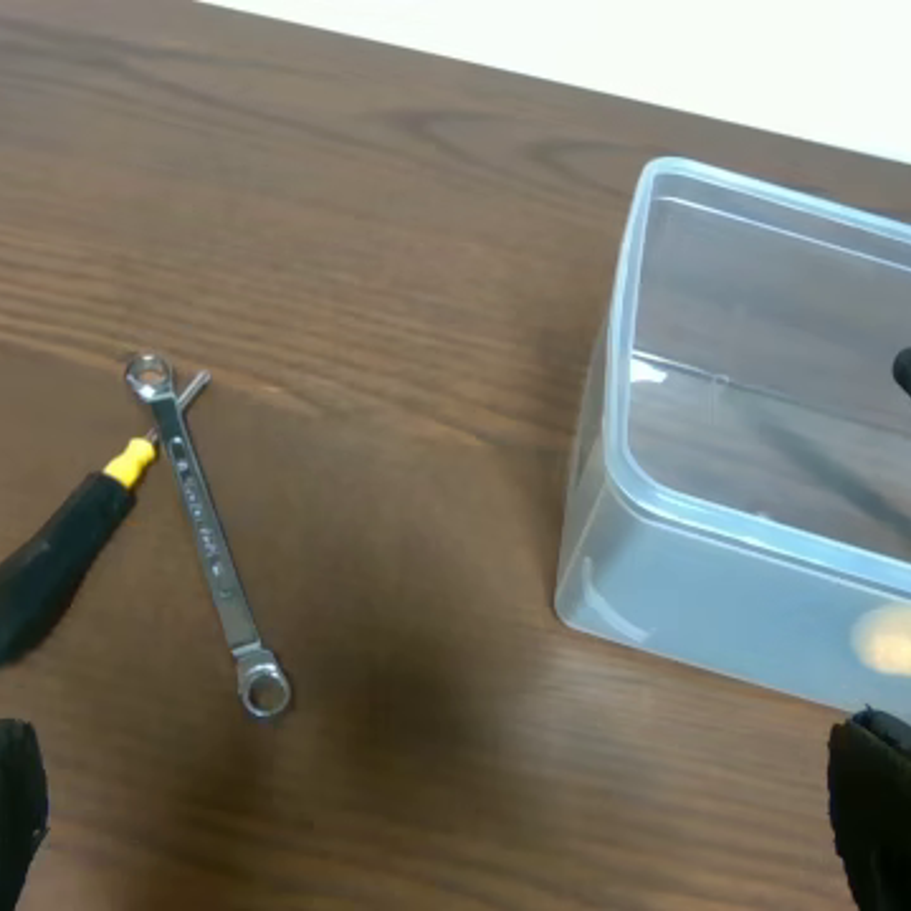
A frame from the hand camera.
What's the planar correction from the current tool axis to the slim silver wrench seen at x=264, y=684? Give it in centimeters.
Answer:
5.9 cm left, 11.6 cm down.
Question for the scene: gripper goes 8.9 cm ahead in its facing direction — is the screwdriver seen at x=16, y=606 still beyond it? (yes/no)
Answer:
Yes.
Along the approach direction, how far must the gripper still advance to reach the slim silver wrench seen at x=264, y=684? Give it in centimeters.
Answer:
14.2 cm.
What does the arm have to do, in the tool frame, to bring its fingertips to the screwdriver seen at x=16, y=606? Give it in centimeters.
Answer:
13.7 cm left, 8.7 cm down, 14.4 cm forward.
